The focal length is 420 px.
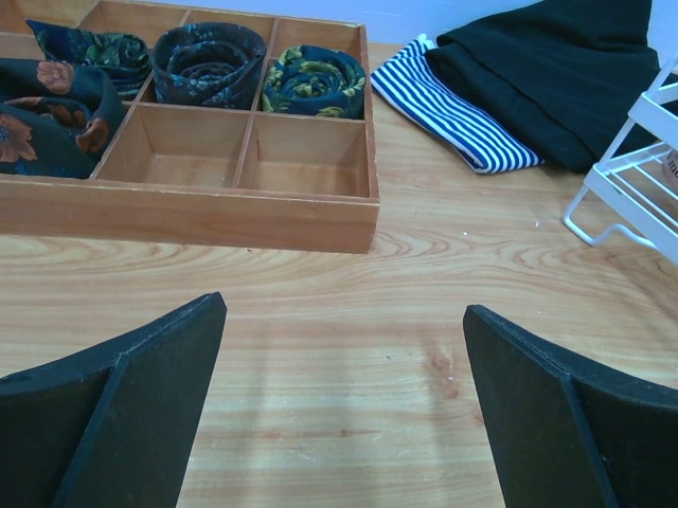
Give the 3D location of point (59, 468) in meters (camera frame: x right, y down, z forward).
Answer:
(-0.047, 0.035, 0.068)

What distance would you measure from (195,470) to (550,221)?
305 mm

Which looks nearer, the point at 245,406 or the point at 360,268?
the point at 245,406

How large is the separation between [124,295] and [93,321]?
0.022 meters

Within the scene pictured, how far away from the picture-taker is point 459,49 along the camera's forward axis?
17.21 inches

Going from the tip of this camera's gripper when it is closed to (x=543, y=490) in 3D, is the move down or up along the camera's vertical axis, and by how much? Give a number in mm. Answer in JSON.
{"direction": "down", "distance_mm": 33}

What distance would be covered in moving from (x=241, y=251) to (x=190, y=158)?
0.330 ft

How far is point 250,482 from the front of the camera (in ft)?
0.647

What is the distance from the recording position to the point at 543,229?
1.074ft

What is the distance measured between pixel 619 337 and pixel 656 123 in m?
0.136

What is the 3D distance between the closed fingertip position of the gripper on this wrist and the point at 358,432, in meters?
0.100

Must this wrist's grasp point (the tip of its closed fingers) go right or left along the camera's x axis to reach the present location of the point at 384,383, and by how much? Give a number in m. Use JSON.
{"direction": "right", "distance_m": 0.023}

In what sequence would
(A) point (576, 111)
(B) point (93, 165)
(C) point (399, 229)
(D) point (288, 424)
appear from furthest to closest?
1. (A) point (576, 111)
2. (C) point (399, 229)
3. (B) point (93, 165)
4. (D) point (288, 424)

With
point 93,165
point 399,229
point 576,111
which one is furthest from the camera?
point 576,111

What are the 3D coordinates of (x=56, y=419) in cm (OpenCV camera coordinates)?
(-4.6, 2.6, 6.5)

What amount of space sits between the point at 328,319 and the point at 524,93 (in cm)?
30.1

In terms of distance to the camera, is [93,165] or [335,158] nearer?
[93,165]

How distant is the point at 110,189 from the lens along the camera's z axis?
0.243 meters

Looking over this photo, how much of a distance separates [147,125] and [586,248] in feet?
1.134

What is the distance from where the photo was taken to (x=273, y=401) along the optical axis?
22.2cm

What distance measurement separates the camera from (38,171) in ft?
0.815

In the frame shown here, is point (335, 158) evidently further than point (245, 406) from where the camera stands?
Yes

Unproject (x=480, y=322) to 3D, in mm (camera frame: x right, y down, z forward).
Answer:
(44, 21, 133)

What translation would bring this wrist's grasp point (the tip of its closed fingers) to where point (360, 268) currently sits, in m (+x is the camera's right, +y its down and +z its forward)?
(0.011, -0.011, 0.135)

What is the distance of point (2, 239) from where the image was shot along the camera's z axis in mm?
270

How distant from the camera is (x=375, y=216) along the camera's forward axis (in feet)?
0.862

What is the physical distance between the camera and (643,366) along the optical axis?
257 mm
